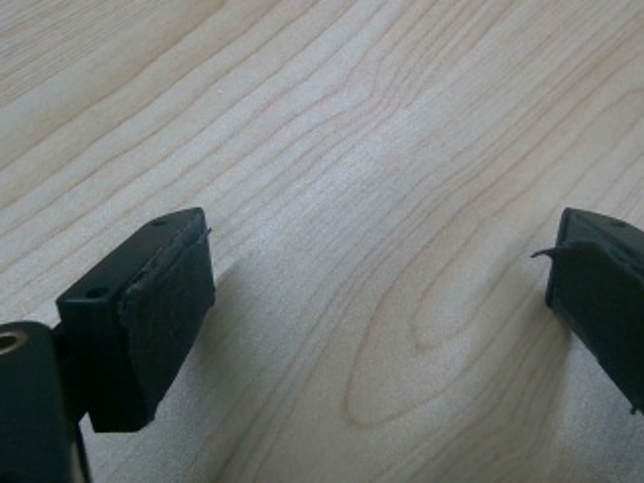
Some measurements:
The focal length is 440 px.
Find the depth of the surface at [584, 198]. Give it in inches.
That's 4.7in.

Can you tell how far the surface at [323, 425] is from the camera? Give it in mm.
Around 103mm.

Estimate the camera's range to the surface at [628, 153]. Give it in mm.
It's about 121mm away.

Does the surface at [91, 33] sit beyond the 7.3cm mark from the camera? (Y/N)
Y.

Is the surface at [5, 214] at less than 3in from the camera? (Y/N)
N.

